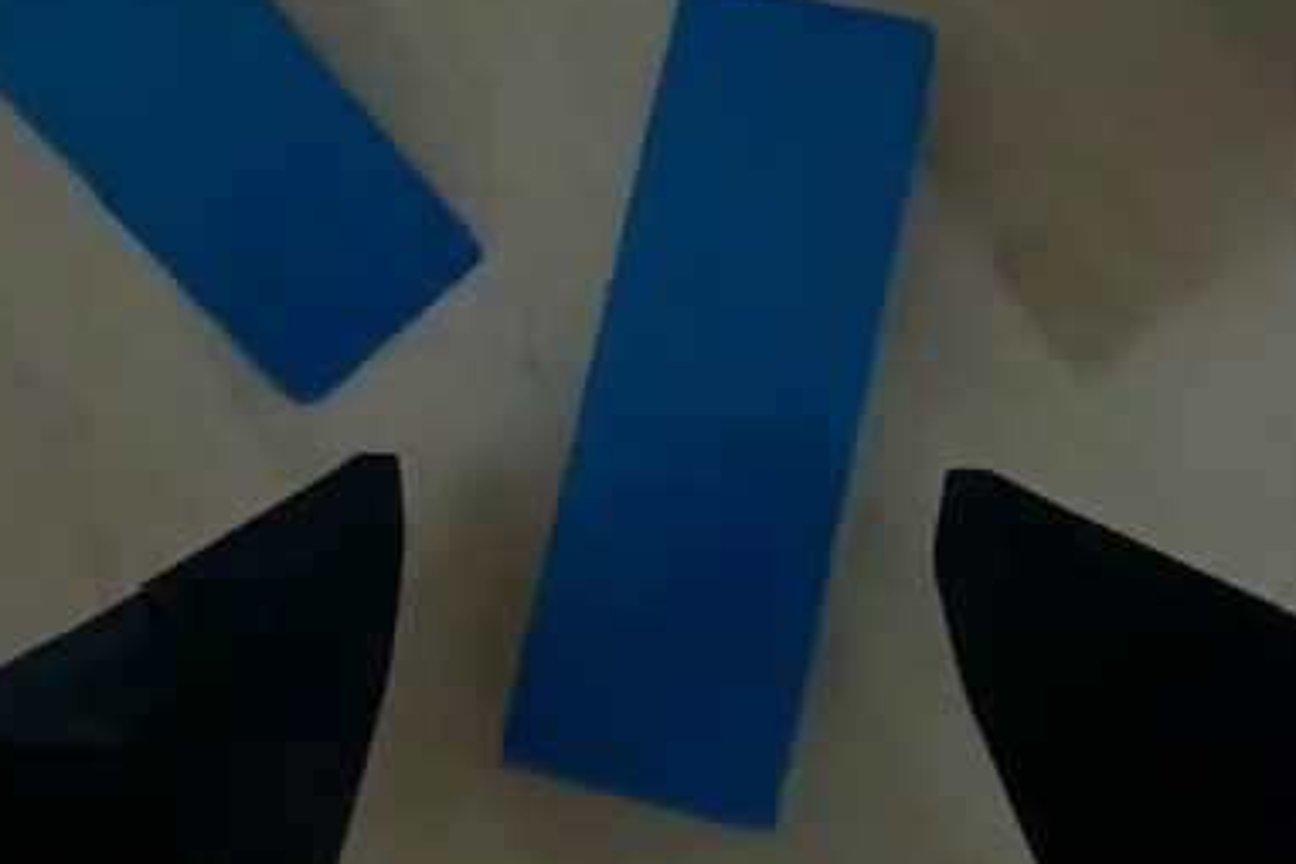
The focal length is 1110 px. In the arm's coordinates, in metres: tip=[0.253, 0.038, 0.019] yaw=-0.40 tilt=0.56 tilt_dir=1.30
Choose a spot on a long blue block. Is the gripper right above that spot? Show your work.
Long blue block: pixel (726, 389)
Where the gripper would land: (671, 512)
Error right in the picture ≈ 0.006 m
Error up in the picture ≈ 0.013 m
Picture right, in the arm's axes = (cos(yaw), sin(yaw)) = (cos(-0.40), sin(-0.40)) = (0.921, -0.389)
Picture up, in the arm's axes = (-sin(yaw), cos(yaw)) = (0.389, 0.921)
Move = error right × picture right + error up × picture up = 0.006 × (0.921, -0.389) + 0.013 × (0.389, 0.921) = (0.011, 0.010) m
Target = tip + move = (0.253, 0.038) + (0.011, 0.010) = (0.264, 0.048) m
Distance to move = √(0.011² + 0.010²) = 0.015 m
Lined up (within 0.02 m)? 0.015 < 0.02, so yes
